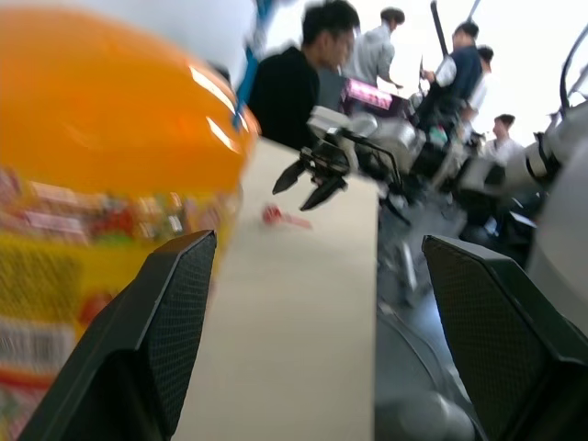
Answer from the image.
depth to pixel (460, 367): 3.2 inches
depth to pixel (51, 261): 4.3 inches
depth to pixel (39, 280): 4.3 inches
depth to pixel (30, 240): 4.1 inches
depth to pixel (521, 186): 16.6 inches
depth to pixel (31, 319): 4.6 inches
